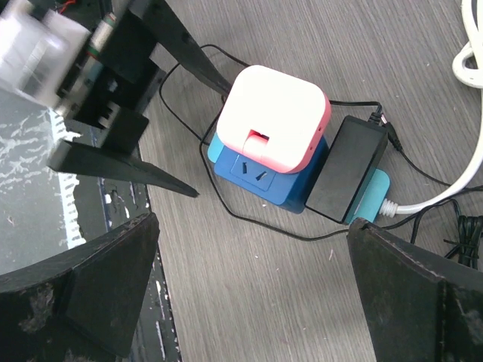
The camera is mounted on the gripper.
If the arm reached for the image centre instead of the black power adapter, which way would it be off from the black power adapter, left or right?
left
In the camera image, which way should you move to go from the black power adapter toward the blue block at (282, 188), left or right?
left
